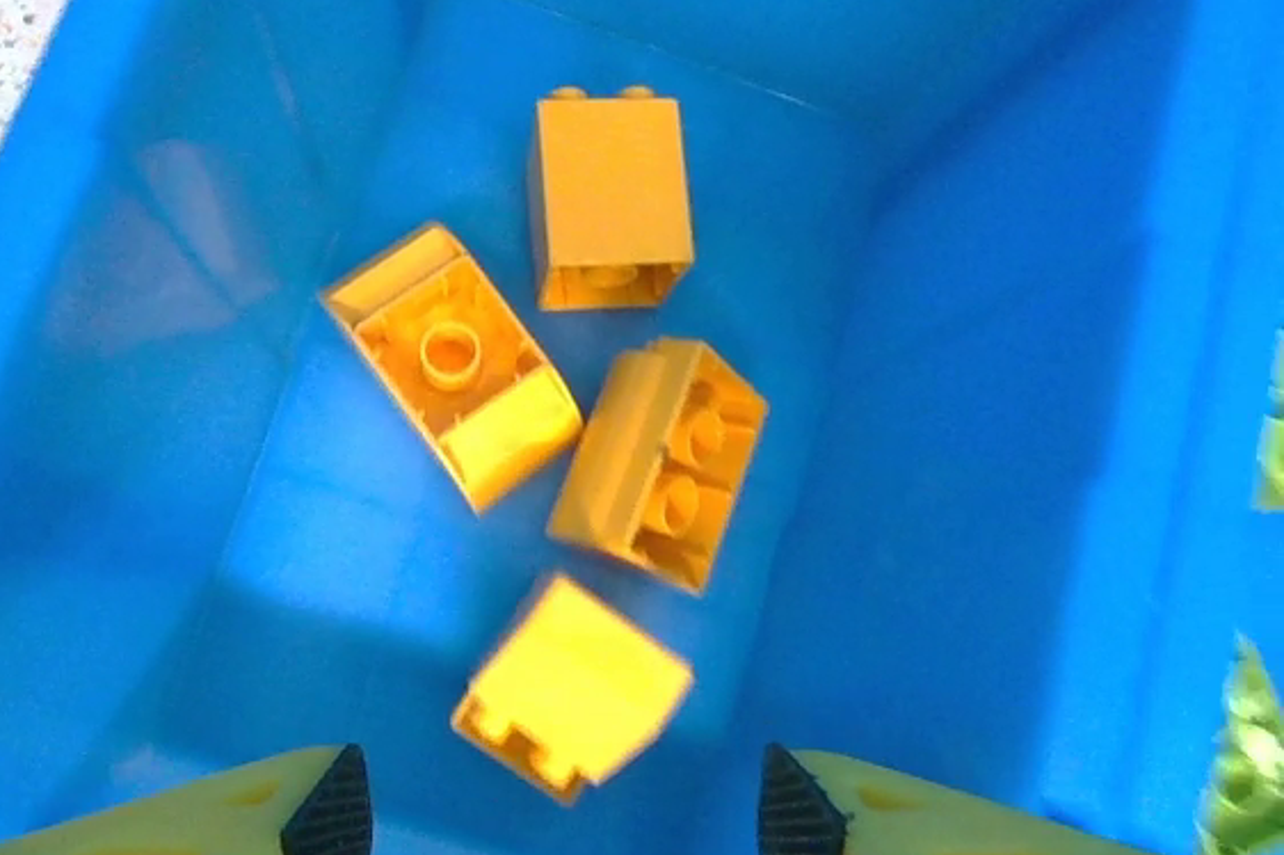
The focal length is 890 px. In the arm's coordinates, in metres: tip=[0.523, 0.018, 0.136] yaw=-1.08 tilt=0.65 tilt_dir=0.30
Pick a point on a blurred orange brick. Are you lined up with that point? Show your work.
Blurred orange brick: pixel (572, 686)
Spot straight below the gripper: (509, 713)
Error right in the image ~ 0.011 m
Error up in the image ~ 0.006 m
Image right, in the arm's axes = (cos(yaw), sin(yaw)) = (cos(-1.08), sin(-1.08)) = (0.471, -0.882)
Image up, in the arm's axes = (-sin(yaw), cos(yaw)) = (0.882, 0.471)
Move = error right * image right + error up * image up = 0.011 * (0.471, -0.882) + 0.006 * (0.882, 0.471) = (0.010, -0.007) m
Target = tip + move = (0.523, 0.018) + (0.010, -0.007) = (0.533, 0.011) m
Length of the move = sqrt(0.010**2 + (-0.007)**2) = 0.012 m
Lined up (within 0.02 m)? 0.012 < 0.02, so yes
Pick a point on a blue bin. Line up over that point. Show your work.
Blue bin: pixel (965, 378)
Spot straight below the gripper: (509, 713)
Error right in the image ~ 0.076 m
Error up in the image ~ 0.059 m
Image right, in the arm's axes = (cos(yaw), sin(yaw)) = (cos(-1.08), sin(-1.08)) = (0.471, -0.882)
Image up, in the arm's axes = (-sin(yaw), cos(yaw)) = (0.882, 0.471)
Move = error right * image right + error up * image up = 0.076 * (0.471, -0.882) + 0.059 * (0.882, 0.471) = (0.088, -0.039) m
Target = tip + move = (0.523, 0.018) + (0.088, -0.039) = (0.611, -0.021) m
Length of the move = sqrt(0.088**2 + (-0.039)**2) = 0.096 m
Lined up to begin with (within 0.02 m)? 0.096 >= 0.02, so no
